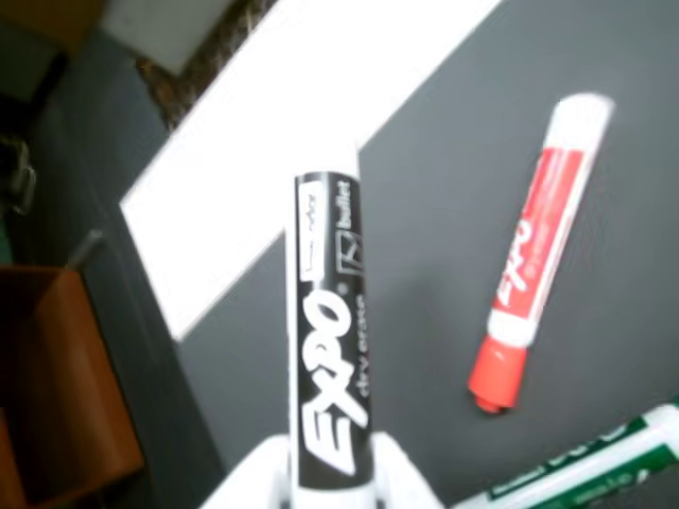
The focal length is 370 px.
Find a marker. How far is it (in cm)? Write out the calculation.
Pixel: (580, 117)
Edges: (483, 408), (588, 94)
Apparent size = √((588 − 483)² + (408 − 94)²) = 331 px
Real size ≈ 12.1 cm
Distance = focal length × real size ÷ apparent size = 370 × 12.1 ÷ 331 = 13.5 cm
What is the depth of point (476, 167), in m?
0.168
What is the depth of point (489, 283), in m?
0.162
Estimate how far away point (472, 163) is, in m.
0.169
